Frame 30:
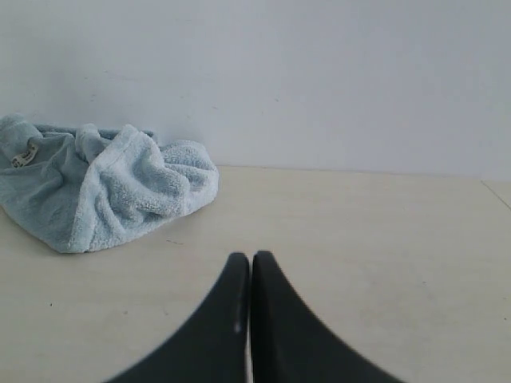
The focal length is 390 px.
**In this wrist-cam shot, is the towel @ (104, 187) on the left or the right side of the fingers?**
left

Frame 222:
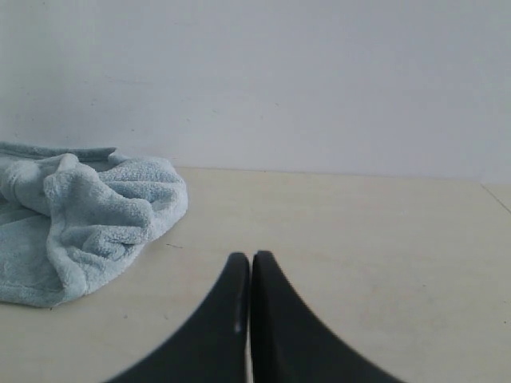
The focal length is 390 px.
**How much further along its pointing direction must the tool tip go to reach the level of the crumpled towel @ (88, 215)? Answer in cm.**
31.5

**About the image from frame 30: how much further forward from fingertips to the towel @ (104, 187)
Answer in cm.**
32.9

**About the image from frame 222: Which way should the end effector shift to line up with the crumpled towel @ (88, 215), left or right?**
left

